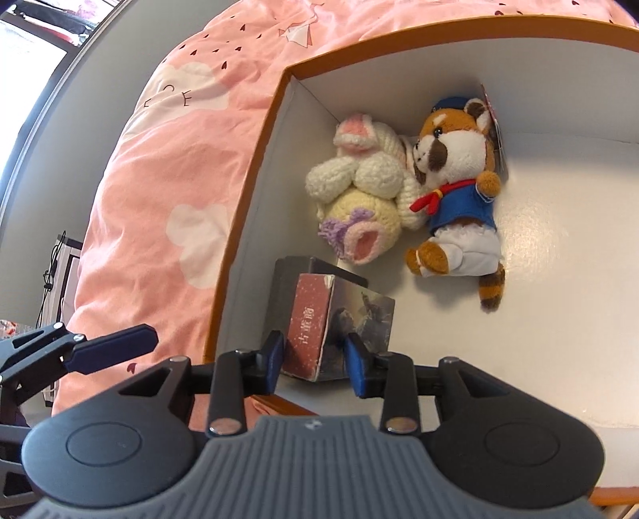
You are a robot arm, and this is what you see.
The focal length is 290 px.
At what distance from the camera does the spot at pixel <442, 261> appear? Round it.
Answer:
The spot at pixel <442, 261> is at a depth of 16 centimetres.
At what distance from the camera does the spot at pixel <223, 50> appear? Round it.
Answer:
The spot at pixel <223, 50> is at a depth of 39 centimetres.
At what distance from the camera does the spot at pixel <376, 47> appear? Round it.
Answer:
The spot at pixel <376, 47> is at a depth of 15 centimetres.
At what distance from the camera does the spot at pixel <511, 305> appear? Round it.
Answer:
The spot at pixel <511, 305> is at a depth of 17 centimetres.
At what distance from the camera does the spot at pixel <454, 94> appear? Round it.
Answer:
The spot at pixel <454, 94> is at a depth of 17 centimetres.
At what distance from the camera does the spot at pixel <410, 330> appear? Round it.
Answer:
The spot at pixel <410, 330> is at a depth of 21 centimetres.
